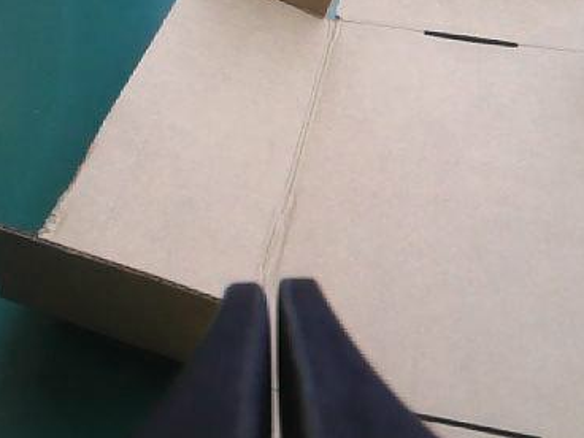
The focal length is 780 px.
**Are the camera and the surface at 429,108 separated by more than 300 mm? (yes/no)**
yes

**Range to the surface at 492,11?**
524 mm

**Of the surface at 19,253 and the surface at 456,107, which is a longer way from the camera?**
the surface at 456,107

